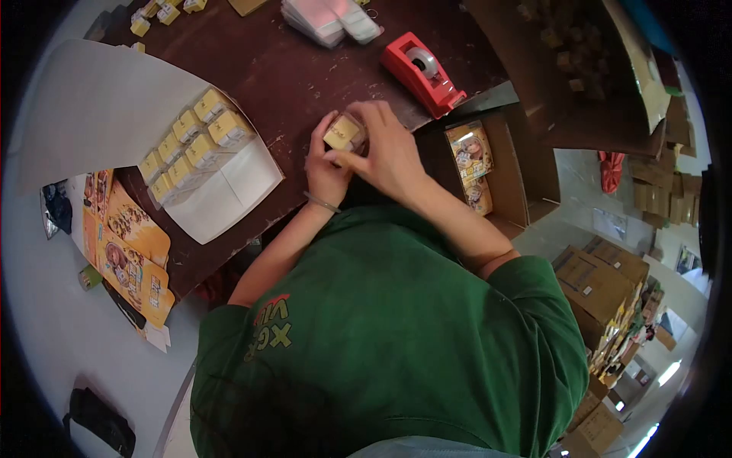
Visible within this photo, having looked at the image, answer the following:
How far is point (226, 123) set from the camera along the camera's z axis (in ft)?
0.906

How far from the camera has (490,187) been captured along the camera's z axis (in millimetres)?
796

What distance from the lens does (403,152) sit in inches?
10.78

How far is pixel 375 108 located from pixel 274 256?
0.261 m

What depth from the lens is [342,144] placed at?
30.5 cm

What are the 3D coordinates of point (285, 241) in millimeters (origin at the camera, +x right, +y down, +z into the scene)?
(-117, 27, 354)

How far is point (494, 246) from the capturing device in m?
0.313

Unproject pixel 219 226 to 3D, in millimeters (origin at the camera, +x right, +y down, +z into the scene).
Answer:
(-252, 6, 366)

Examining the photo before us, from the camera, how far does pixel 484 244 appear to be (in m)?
0.311

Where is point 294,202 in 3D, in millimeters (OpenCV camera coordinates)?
(-119, -38, 412)

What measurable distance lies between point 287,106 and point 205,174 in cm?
18.5

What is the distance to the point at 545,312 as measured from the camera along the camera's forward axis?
17.1cm

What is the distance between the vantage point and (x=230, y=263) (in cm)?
99.4

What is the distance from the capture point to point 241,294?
32.7 centimetres

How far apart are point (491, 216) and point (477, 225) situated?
629mm

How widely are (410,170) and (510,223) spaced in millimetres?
673

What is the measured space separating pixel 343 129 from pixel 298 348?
0.270m
